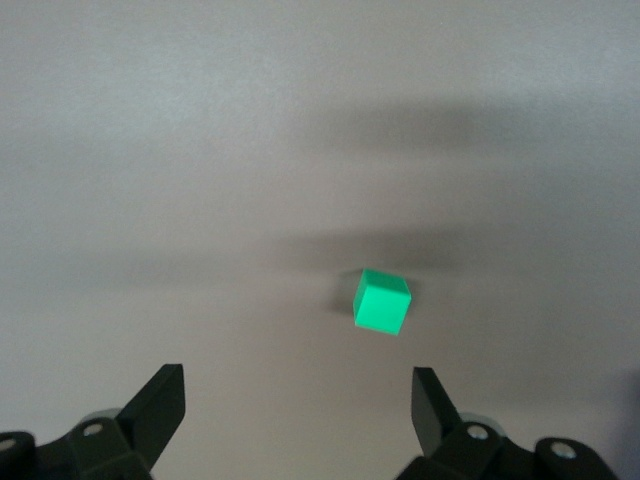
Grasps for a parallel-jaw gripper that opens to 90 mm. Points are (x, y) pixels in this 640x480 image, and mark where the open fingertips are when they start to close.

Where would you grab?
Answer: [[344, 287], [412, 302]]

